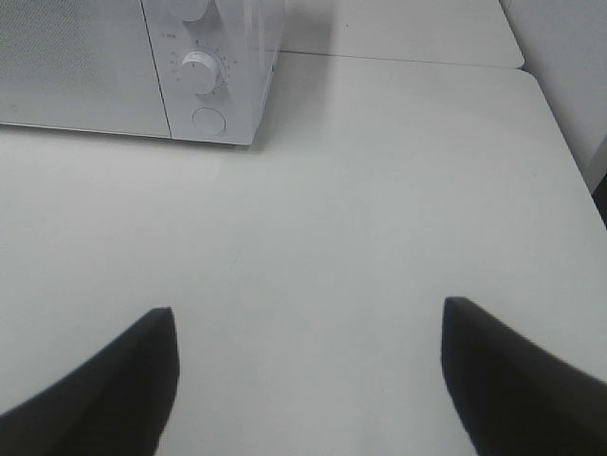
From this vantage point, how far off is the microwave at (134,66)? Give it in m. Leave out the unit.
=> 0.47
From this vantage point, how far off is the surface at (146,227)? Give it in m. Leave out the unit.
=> 0.47
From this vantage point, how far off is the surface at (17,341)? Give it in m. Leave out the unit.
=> 0.38
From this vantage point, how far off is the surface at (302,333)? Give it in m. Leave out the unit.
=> 0.39
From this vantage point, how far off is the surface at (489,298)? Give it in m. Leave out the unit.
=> 0.42
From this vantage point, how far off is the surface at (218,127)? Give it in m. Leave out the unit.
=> 0.51
